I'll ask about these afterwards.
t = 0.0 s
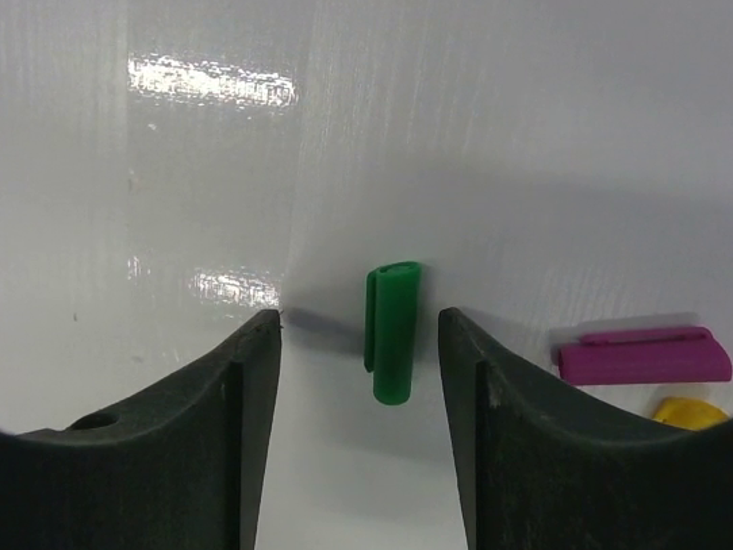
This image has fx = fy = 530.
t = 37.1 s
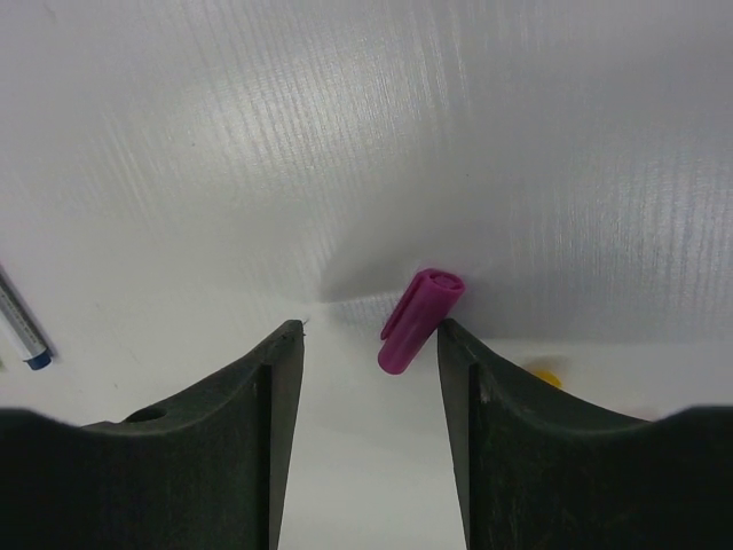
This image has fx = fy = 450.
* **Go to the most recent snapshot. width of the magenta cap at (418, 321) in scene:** 0.6 inches
